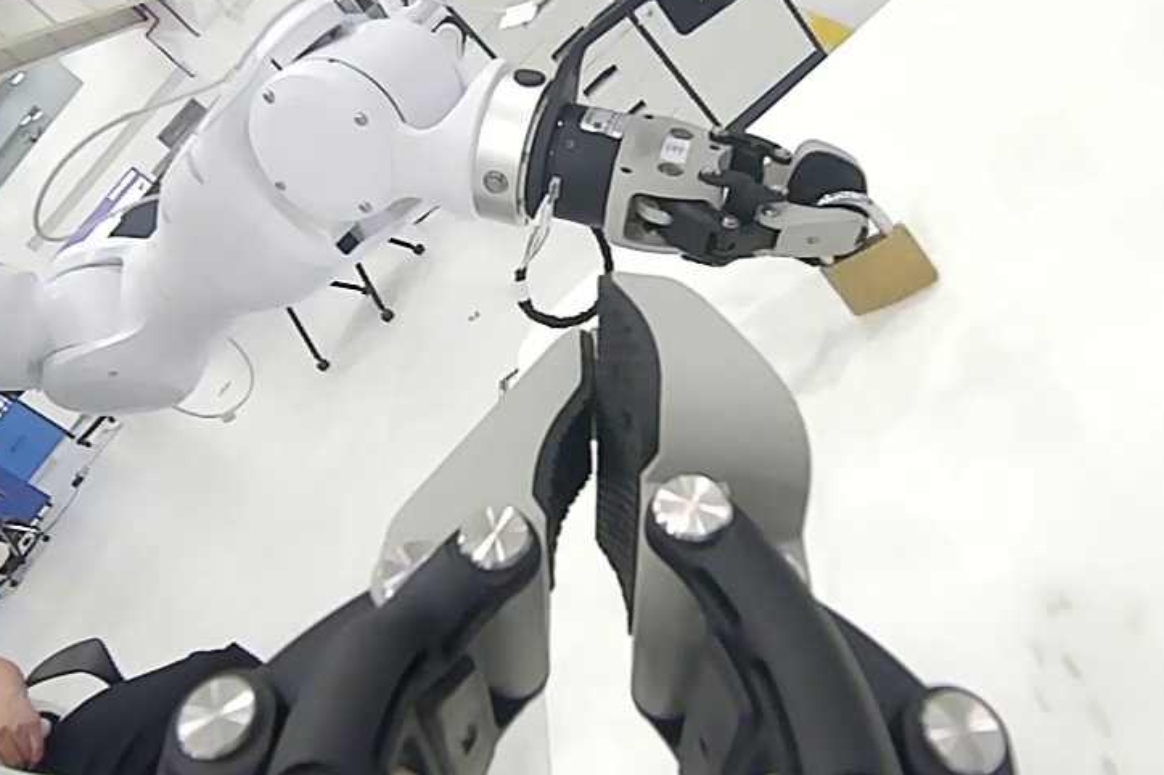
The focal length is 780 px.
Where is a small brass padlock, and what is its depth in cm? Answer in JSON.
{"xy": [891, 267], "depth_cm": 35.8}
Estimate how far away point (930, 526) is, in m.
0.279
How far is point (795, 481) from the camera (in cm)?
9.6
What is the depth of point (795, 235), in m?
0.348
